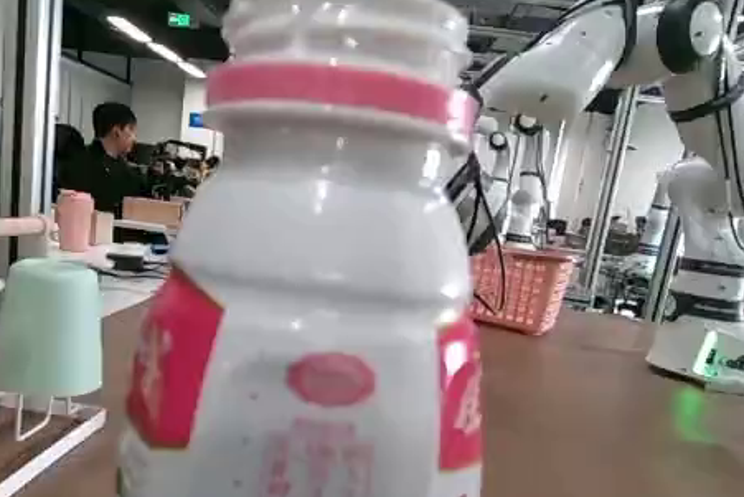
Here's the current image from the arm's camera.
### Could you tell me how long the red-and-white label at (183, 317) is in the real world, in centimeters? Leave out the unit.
2.3

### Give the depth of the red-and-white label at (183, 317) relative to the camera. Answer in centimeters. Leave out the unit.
8.5

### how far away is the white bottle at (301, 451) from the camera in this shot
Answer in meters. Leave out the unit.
0.083

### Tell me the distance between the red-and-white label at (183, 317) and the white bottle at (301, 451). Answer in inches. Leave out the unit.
0.9

